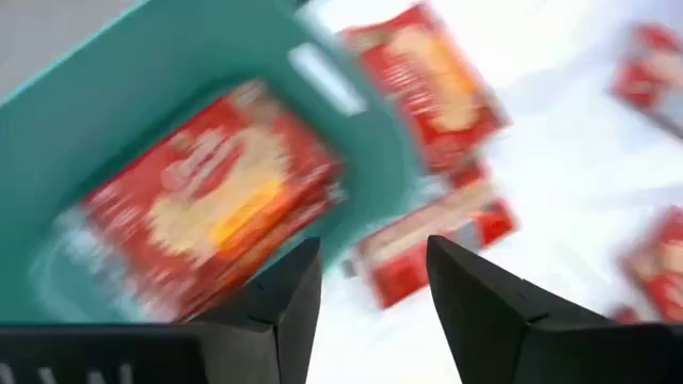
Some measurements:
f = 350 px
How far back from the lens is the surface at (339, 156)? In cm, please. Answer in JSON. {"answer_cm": 28.5}
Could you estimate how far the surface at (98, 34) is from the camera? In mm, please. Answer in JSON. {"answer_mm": 174}
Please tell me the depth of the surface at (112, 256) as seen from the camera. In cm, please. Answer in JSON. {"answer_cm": 24.6}
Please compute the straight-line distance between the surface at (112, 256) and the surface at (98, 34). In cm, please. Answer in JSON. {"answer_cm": 15.1}
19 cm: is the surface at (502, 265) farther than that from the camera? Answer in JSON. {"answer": true}
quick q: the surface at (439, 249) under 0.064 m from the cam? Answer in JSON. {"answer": false}
